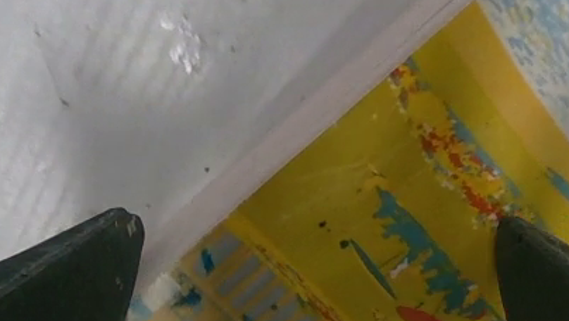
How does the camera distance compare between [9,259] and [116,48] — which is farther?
[116,48]

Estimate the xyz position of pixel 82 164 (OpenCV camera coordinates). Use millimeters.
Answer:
(-50, 1, 156)

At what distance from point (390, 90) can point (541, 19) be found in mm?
37

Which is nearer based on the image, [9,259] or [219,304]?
[9,259]

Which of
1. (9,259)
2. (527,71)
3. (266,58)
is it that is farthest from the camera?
(266,58)

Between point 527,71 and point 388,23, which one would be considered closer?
point 527,71

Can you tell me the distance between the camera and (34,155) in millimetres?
155

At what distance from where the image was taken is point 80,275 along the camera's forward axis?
0.12 m

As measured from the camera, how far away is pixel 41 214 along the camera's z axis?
0.16 metres

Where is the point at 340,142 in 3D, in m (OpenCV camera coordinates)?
(0.013, -0.004, 0.134)

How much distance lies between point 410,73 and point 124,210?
0.07 metres

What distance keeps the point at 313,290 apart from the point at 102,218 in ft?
0.17

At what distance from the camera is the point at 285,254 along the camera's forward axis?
140 mm

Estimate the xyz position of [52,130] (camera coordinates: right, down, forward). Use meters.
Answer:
(-0.056, -0.007, 0.154)

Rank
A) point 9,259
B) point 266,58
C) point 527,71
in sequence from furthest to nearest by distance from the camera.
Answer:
point 266,58 → point 527,71 → point 9,259

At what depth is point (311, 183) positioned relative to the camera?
0.14 m

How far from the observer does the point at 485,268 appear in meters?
0.14

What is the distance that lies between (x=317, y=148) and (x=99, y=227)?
5.0cm

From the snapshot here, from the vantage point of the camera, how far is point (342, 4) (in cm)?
15.3

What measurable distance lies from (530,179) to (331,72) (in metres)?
0.06

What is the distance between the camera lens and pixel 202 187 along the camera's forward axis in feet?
0.53

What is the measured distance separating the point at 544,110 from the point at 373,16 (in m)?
0.05

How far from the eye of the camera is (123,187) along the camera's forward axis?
158mm
